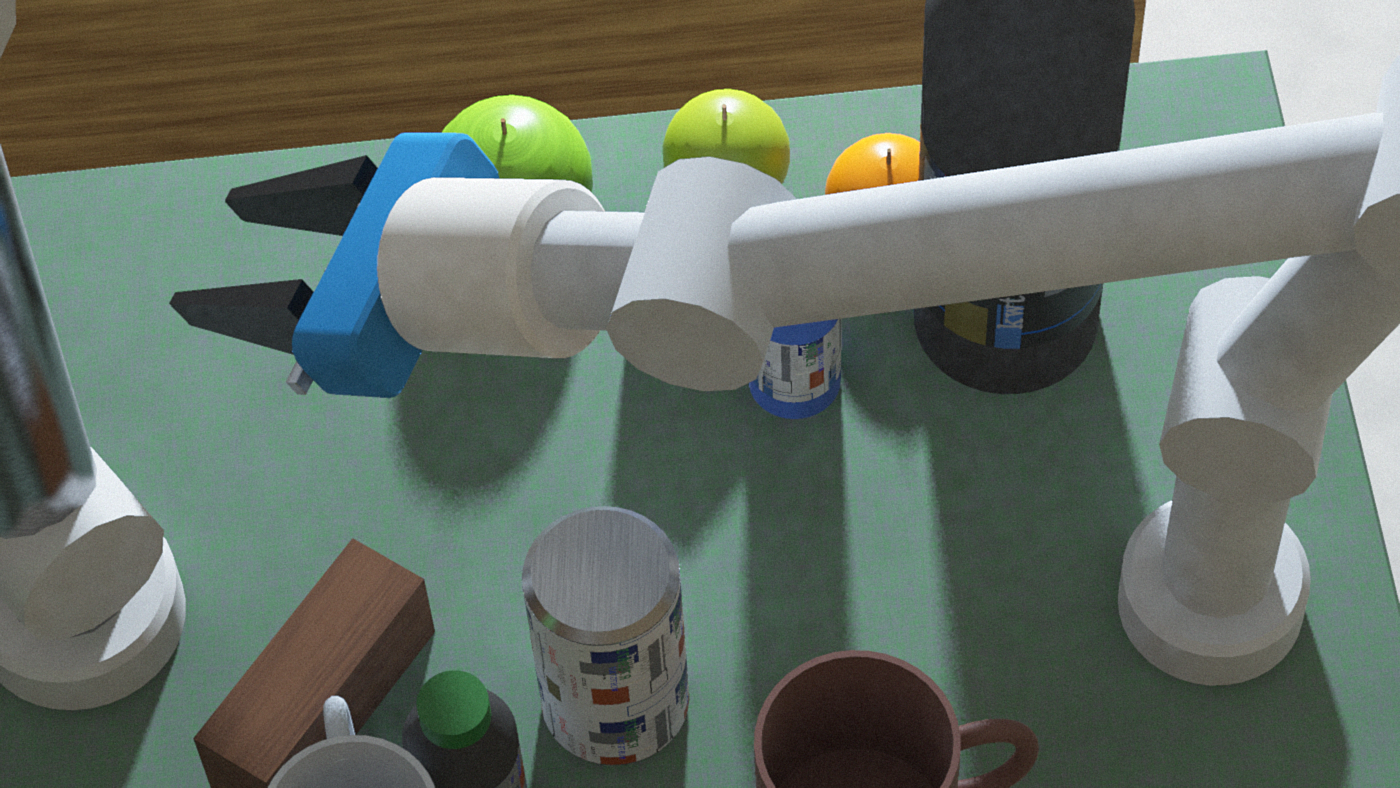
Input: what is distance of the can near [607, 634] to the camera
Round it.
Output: ~1.4 m
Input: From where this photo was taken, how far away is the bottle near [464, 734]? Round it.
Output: ~1.4 m
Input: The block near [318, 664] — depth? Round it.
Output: ~1.5 m
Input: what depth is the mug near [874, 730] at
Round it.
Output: ~1.5 m
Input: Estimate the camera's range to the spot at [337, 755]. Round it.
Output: ~1.4 m
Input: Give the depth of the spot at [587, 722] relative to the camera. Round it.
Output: ~1.5 m
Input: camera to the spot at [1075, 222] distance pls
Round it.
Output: ~1.3 m
